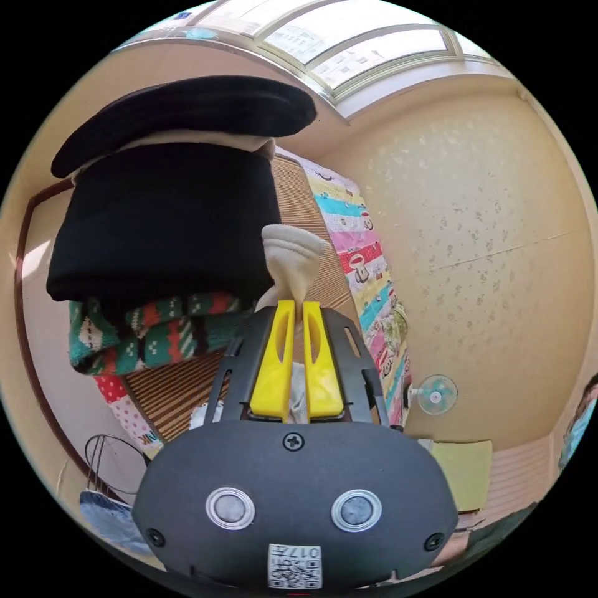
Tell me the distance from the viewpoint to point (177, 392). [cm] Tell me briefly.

Along the camera's viewing axis, point (177, 392) is 29.2 centimeters out.

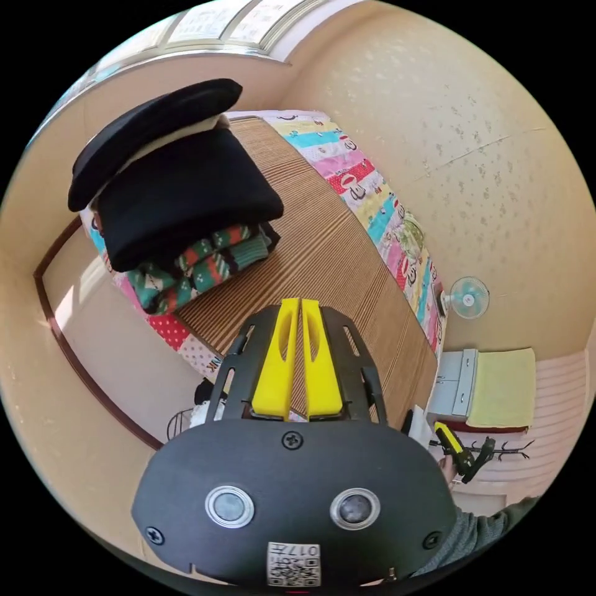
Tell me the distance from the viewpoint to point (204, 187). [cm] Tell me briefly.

Along the camera's viewing axis, point (204, 187) is 26.4 centimeters out.

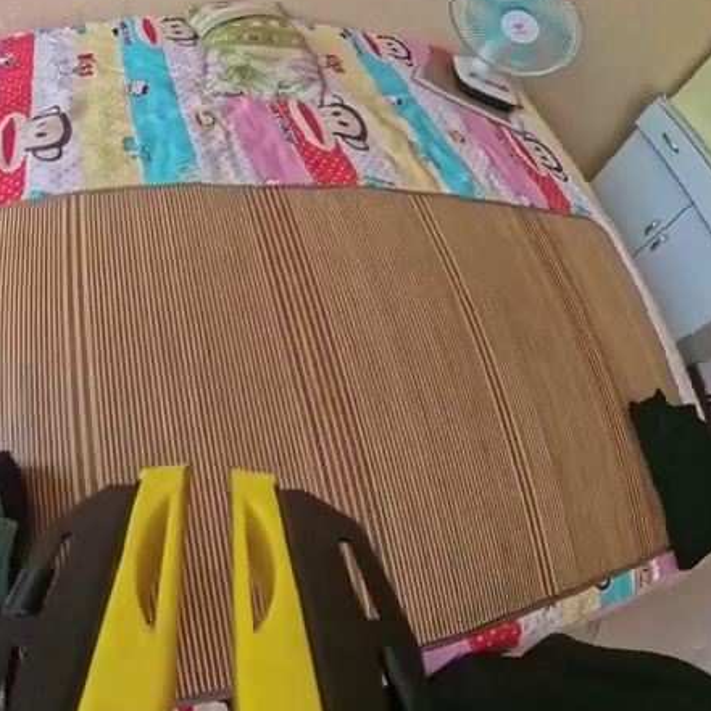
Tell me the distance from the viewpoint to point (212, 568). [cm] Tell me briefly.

Along the camera's viewing axis, point (212, 568) is 52.7 centimeters out.

